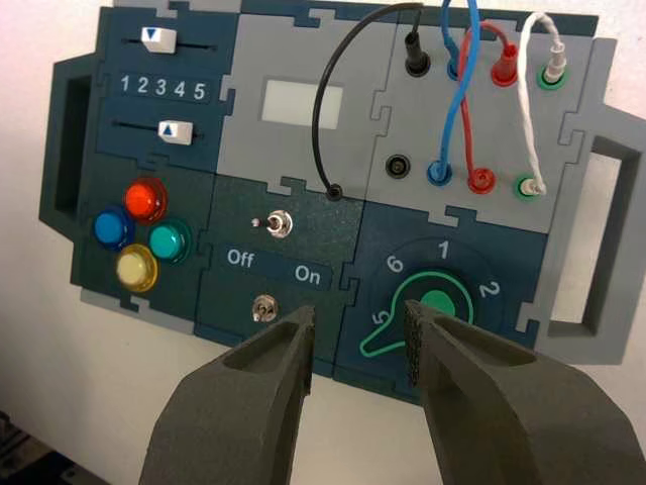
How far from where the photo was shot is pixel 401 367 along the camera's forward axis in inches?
9.76

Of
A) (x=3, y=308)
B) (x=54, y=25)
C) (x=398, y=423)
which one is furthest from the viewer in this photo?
(x=3, y=308)

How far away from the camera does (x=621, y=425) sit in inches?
2.76

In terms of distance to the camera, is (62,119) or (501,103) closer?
(501,103)

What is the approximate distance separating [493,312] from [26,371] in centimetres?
48.7

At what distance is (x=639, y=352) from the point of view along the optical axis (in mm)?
282

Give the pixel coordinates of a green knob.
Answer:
(434, 299)

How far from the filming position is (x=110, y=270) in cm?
31.3

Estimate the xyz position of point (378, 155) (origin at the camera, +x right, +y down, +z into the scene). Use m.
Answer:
(0.032, -0.050, 0.246)

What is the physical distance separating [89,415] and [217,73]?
0.375 m

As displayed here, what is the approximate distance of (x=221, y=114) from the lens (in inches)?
10.88

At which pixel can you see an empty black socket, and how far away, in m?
(401,165), 0.240 m

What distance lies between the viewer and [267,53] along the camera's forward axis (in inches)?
10.39

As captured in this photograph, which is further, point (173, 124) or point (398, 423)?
point (398, 423)

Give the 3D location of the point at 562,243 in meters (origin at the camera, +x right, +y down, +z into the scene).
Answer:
(0.124, 0.000, 0.217)

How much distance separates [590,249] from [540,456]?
25.3 cm

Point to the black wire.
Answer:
(318,112)

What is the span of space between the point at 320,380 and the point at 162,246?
16.9cm

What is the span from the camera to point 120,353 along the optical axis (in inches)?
16.73

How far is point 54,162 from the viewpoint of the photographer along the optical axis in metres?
0.324
